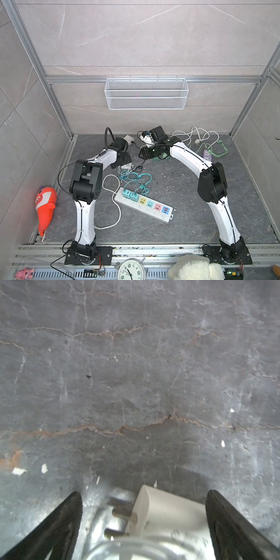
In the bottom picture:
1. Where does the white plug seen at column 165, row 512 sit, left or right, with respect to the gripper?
Right.
